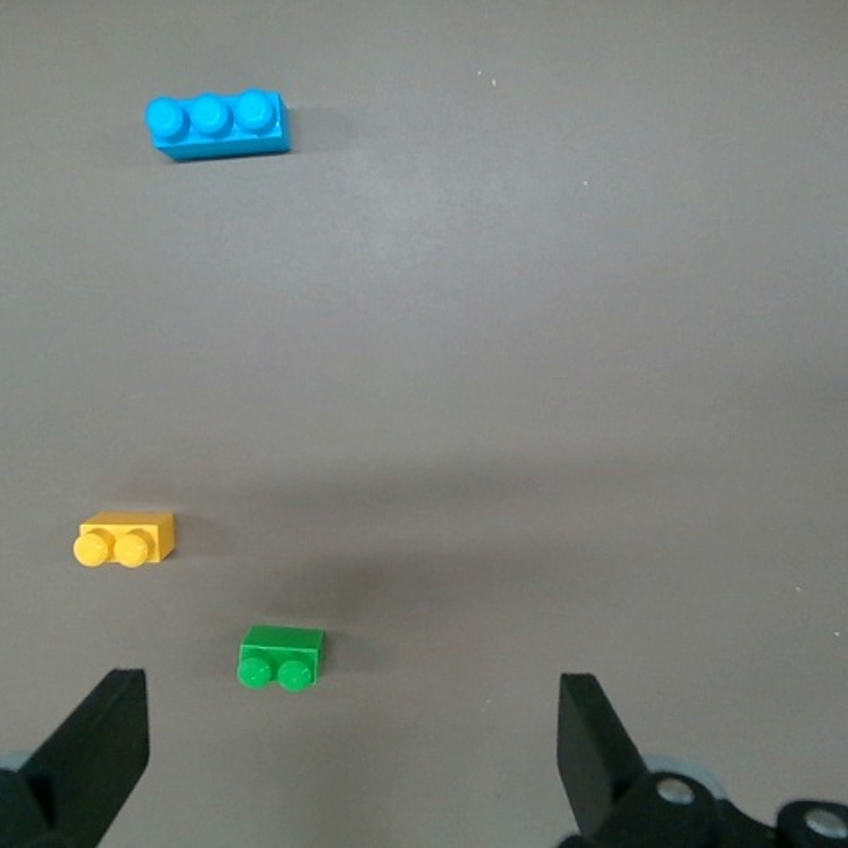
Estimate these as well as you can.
Prompt: On a slide of this picture viewed from its reverse side, which way from the green two-stud brick at x=284, y=658 is the yellow block at x=126, y=541, right or left?
Response: right

Prompt: Tapping the yellow block at x=126, y=541 on its left edge sends it which way, toward the centre or away from the centre of the image?
Response: toward the centre

Prompt: Measuring the gap starting at the gripper and ending at the blue three-stud brick at x=218, y=123, which direction would the ruler point, from the camera's view, left or right?
Response: left

Prompt: Suppose the image is cut in two down the middle and only the left piece is saved. Is the blue three-stud brick at x=218, y=123 in the saved piece?
Response: yes

